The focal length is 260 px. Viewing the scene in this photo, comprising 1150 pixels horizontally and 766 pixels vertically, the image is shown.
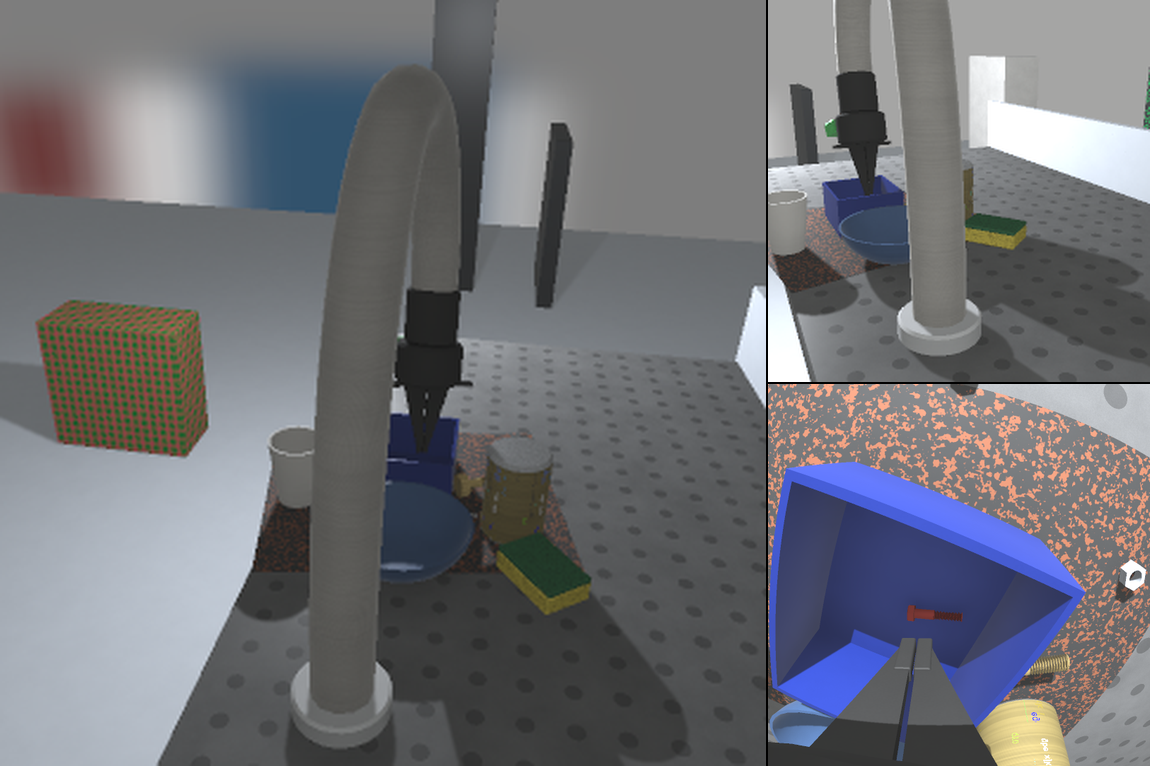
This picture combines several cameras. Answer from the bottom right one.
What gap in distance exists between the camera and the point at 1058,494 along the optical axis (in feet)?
0.437

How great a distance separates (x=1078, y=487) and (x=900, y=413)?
10.3 centimetres

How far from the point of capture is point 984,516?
0.424ft

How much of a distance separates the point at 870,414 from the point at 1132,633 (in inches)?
9.06

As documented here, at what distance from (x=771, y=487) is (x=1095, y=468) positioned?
19.4 cm

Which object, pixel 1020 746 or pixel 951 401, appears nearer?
pixel 951 401

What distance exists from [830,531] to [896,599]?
5.7cm

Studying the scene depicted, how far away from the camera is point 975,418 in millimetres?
118

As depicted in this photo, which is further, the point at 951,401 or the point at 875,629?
the point at 875,629

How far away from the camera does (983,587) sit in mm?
154

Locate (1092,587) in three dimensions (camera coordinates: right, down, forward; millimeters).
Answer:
(86, 8, 156)

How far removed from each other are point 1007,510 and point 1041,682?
0.136m

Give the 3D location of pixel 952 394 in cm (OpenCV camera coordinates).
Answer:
(-0.2, -9.1, 11.2)

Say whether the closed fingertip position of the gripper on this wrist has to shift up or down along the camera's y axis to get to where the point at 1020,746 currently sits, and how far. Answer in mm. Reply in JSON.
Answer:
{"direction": "down", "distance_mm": 86}

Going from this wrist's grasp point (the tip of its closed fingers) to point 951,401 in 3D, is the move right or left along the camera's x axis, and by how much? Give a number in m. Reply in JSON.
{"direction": "right", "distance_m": 0.018}

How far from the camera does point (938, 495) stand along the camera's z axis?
0.126m

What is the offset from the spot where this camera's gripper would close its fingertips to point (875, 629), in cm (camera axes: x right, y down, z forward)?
(-3.5, 0.3, 4.6)

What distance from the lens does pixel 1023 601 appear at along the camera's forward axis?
0.127 metres

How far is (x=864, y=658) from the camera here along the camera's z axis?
0.168 metres

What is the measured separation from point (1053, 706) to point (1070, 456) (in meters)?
0.198

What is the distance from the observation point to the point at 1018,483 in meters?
0.132

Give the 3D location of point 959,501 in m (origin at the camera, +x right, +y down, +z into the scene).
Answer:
(0.000, -0.039, 0.136)

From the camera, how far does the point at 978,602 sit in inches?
6.22
